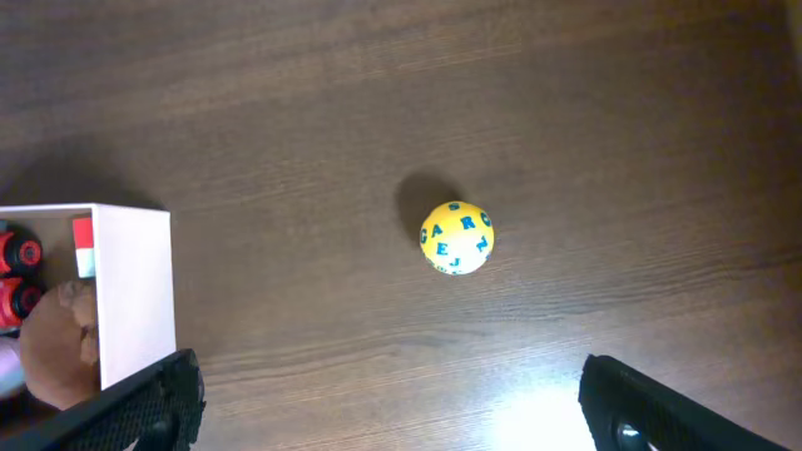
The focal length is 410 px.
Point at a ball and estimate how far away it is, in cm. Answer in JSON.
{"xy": [458, 237], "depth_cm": 34.2}
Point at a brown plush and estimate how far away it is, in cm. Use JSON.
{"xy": [59, 326], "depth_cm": 32.4}
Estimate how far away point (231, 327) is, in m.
0.396
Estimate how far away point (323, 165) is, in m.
0.405
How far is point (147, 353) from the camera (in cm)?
34.0
